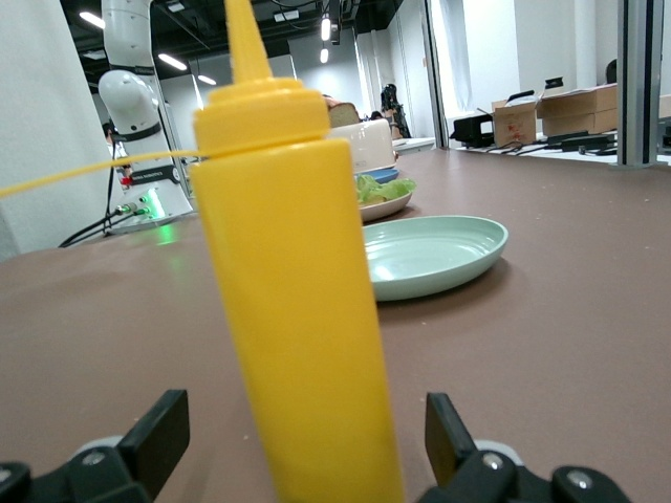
1. in the cam frame, jaws up or down toward the yellow bottle seen at (294, 305)
Format: JSON
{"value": "up"}
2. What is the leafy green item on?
A small dish
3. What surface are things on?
A brown tabletop
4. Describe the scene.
A yellow squeeze bottle stands close to the camera between two black gripper fingers, over a brown table. Behind it are a pale green plate, a dish with something leafy and green, and a white appliance with bread in the top. A white robot arm is at the left, and cardboard boxes sit in the background at the right.
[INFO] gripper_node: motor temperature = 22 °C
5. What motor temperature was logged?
The logged motor temperature was 22 °C.
